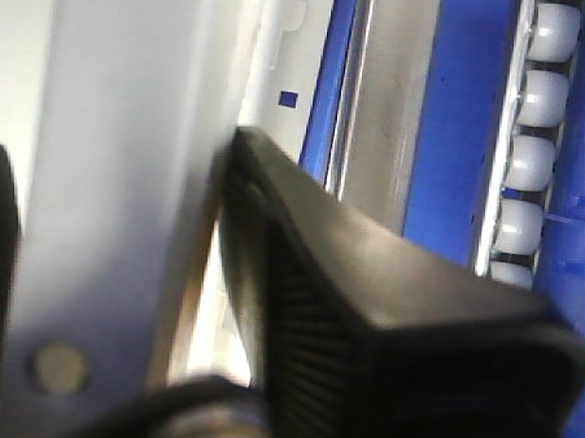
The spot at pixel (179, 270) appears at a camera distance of 8.8 centimeters.
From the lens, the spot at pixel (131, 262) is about 8.3 centimeters away.
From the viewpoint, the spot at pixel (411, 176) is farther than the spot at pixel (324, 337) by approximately 22.3 centimeters.
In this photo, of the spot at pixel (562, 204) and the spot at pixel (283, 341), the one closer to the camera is the spot at pixel (283, 341).
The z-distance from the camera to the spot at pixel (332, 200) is 9.4 centimeters.
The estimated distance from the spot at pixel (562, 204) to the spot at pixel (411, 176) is 8.0 centimeters.
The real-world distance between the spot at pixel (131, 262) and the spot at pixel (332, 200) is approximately 3.0 centimeters.
